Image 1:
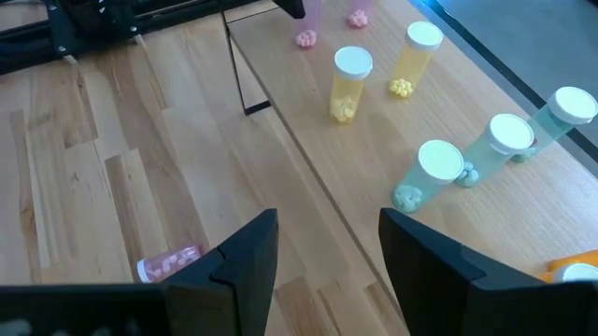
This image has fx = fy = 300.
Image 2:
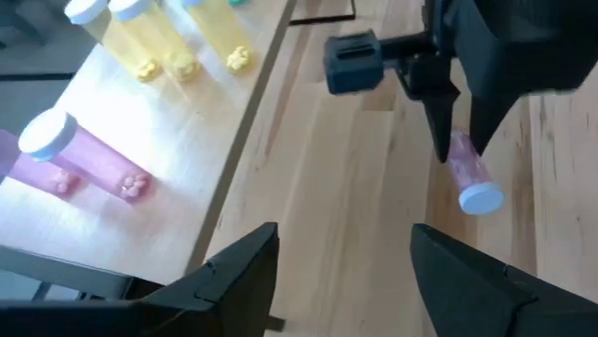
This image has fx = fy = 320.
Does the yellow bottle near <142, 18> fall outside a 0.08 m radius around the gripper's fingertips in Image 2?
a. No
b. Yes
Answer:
b.
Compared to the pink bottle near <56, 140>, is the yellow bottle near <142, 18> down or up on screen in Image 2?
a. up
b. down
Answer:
a.
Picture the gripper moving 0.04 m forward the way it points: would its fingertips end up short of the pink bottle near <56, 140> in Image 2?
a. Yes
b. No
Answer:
a.
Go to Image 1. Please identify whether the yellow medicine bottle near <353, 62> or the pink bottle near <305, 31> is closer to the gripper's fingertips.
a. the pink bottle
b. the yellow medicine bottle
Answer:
b.
